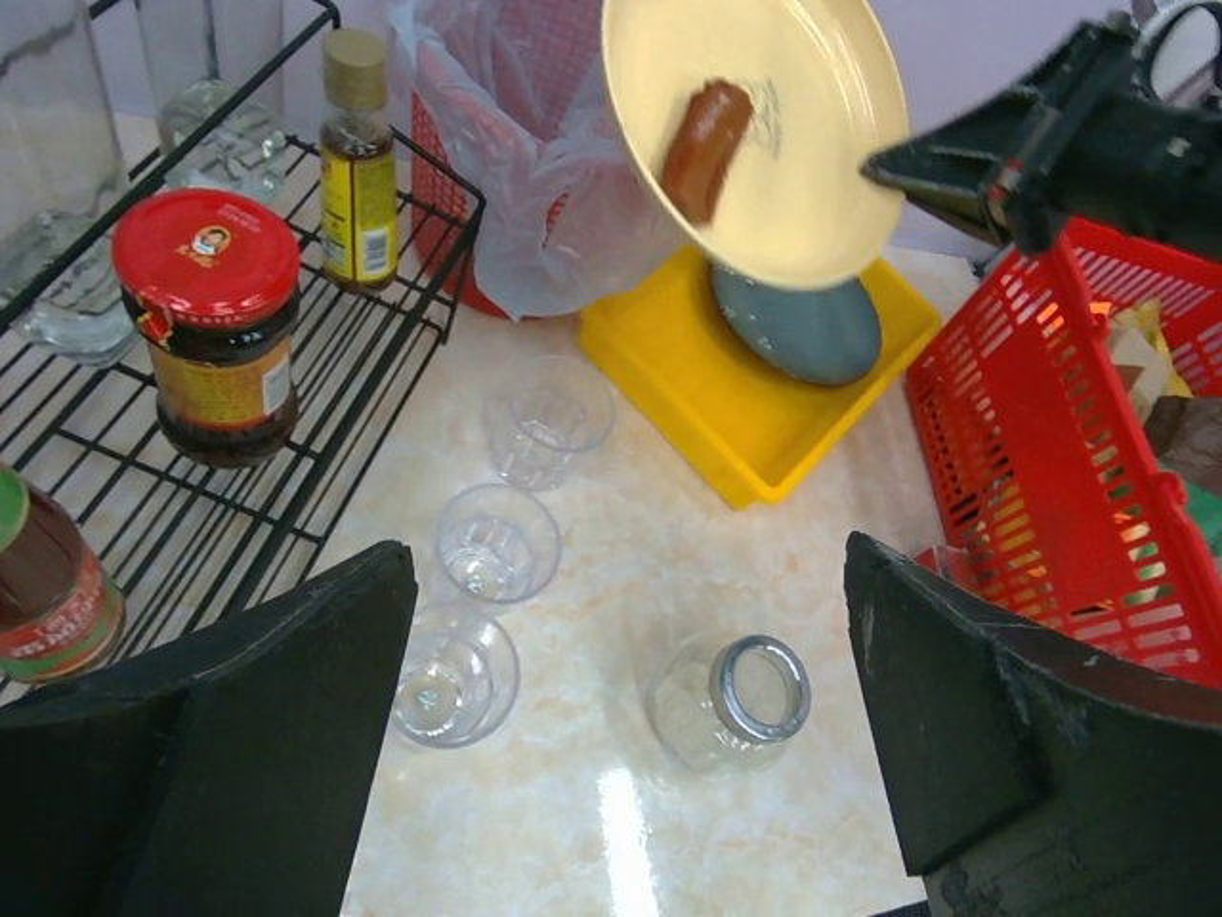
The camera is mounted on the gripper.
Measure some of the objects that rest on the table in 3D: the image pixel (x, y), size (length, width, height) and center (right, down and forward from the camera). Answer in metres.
1. glass jar: [718, 707], [0.104, 0.074, 0.107], [0.084, 0.178, 0.524] m

